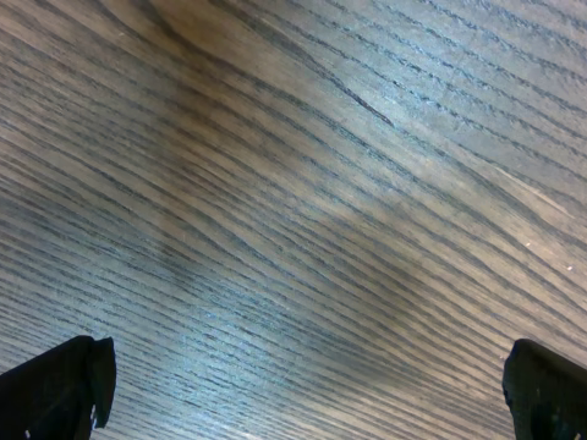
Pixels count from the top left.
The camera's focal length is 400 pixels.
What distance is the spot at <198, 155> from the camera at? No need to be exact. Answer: 5 inches.
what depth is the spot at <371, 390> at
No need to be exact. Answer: 6 inches.
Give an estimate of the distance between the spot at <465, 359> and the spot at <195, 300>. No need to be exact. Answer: 4 inches.
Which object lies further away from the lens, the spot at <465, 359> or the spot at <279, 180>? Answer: The spot at <465, 359>.
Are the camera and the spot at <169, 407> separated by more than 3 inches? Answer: Yep.
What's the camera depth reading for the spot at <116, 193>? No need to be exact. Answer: 5 inches.
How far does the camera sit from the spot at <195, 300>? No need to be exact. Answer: 5 inches.
